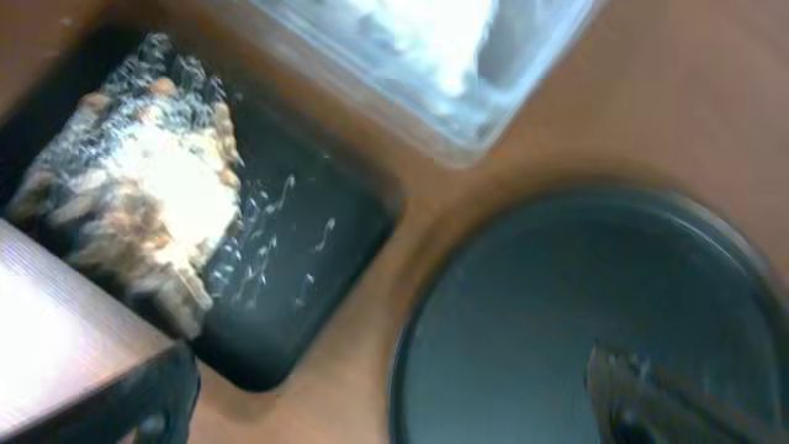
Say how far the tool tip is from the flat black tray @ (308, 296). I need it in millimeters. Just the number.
242

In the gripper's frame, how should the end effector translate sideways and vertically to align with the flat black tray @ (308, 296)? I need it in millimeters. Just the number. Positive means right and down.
[-70, 125]

